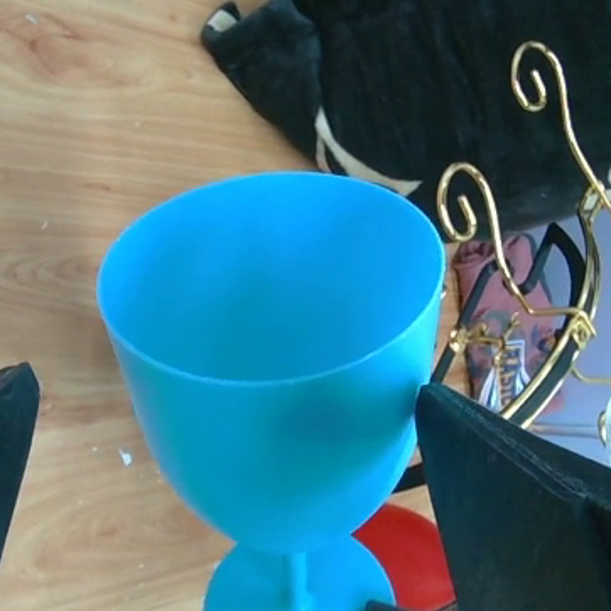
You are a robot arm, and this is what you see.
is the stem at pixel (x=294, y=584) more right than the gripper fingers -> yes
